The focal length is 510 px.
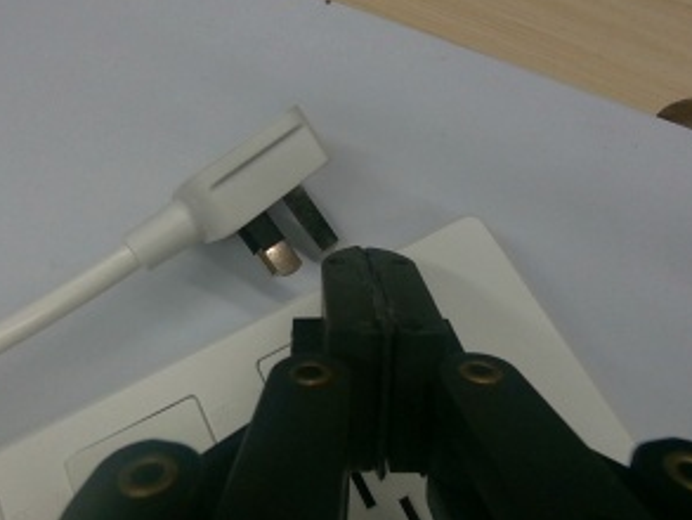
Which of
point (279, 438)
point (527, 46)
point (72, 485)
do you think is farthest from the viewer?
point (527, 46)

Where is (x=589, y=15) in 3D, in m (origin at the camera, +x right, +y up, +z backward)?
(0.103, 0.104, -0.224)

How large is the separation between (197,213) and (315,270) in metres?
0.041

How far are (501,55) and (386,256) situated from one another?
0.151 meters

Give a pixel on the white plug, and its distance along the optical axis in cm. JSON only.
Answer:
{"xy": [249, 180], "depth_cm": 11.9}

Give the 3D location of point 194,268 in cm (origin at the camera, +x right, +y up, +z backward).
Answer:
(-4.4, -0.2, -14.8)

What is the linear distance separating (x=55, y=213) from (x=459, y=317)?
0.402 ft

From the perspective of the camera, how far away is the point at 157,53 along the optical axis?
177 millimetres

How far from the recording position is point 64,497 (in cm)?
10.1

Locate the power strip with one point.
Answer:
(209,433)

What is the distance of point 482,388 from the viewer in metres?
0.069

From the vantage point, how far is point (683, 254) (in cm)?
15.7

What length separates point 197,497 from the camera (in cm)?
5.7

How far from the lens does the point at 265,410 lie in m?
0.065

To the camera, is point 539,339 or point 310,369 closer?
point 310,369

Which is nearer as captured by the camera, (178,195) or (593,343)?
(178,195)

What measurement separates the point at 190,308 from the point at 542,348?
92 mm

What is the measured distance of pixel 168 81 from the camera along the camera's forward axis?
0.565ft

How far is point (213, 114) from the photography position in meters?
0.168
